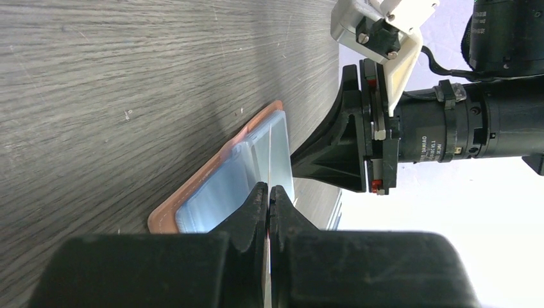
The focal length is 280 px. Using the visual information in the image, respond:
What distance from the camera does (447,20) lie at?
1.437 ft

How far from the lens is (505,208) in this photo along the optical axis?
0.527m

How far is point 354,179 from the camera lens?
0.823 feet

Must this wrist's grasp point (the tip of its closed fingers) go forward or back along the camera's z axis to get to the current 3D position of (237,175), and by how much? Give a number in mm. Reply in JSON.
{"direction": "forward", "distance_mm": 32}

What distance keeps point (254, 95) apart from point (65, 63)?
13.6 centimetres

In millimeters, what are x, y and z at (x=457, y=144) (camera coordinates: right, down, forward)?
(130, -8, 192)

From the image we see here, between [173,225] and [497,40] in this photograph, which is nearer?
[173,225]

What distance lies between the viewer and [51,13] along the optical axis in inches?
3.29

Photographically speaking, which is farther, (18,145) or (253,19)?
(253,19)

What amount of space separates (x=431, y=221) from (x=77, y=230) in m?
0.662

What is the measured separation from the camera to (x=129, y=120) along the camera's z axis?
113 mm

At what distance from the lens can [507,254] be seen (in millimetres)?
561

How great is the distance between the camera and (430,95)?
0.198 metres

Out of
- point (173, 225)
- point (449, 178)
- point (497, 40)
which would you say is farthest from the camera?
point (449, 178)

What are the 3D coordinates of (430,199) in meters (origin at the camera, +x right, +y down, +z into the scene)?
(0.334, 0.093, 0.581)

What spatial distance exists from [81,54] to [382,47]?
0.463 feet

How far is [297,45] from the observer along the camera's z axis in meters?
0.294

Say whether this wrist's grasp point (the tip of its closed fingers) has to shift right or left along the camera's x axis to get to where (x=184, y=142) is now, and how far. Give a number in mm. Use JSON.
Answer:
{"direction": "left", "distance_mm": 43}

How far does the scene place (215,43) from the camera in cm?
16.2

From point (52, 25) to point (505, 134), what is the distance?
0.798ft

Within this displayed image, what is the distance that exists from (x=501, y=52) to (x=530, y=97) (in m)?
0.037

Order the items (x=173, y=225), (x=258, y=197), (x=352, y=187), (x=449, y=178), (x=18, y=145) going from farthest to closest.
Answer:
(x=449, y=178), (x=352, y=187), (x=173, y=225), (x=258, y=197), (x=18, y=145)

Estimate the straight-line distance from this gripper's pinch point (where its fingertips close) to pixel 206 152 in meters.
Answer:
0.043

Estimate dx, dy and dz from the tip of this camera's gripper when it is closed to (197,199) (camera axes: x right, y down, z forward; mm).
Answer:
(-38, 6, 1)

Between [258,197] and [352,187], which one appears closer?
[258,197]

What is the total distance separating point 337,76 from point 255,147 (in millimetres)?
358

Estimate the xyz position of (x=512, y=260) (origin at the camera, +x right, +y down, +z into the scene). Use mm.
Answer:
(492, 214, 561)
